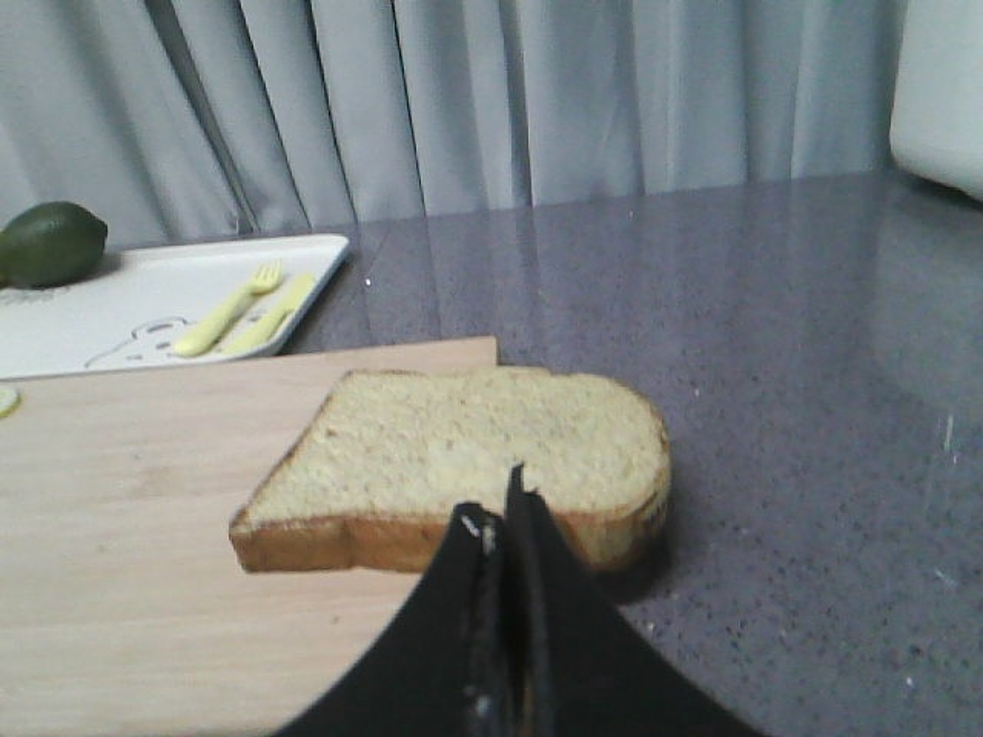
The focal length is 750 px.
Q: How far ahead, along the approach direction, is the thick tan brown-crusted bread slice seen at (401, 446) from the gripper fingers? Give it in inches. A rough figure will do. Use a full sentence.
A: The forward offset of the thick tan brown-crusted bread slice seen at (401, 446) from the gripper's fingertips along the approach axis is 6 in.
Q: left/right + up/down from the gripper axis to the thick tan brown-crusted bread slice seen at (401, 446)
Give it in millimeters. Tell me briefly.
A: Go 36 mm to the left and 61 mm down.
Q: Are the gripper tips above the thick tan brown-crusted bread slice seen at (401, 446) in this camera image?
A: No.
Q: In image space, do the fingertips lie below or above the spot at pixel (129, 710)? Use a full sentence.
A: The fingertips appear above the spot at pixel (129, 710) in the picture.
